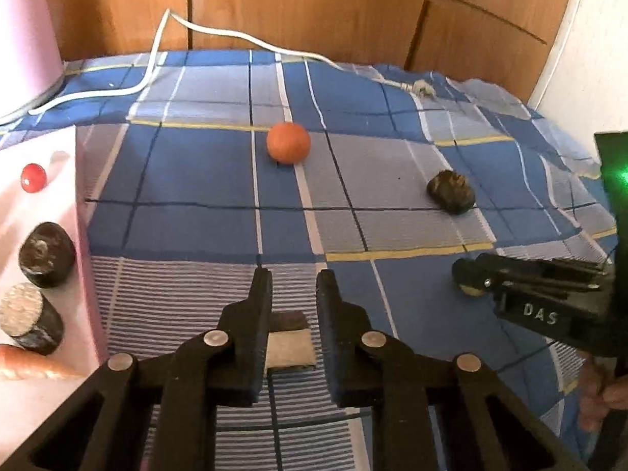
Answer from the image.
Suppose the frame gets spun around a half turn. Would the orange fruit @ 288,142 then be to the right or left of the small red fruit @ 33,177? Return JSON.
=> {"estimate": "left"}
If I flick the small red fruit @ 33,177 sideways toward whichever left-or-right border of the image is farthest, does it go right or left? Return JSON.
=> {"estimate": "right"}
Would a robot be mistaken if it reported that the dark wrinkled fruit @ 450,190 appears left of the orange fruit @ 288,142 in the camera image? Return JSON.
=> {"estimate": "yes"}
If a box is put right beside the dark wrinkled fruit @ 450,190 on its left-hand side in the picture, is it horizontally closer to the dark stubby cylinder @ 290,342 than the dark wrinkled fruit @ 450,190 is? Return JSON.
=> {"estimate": "yes"}
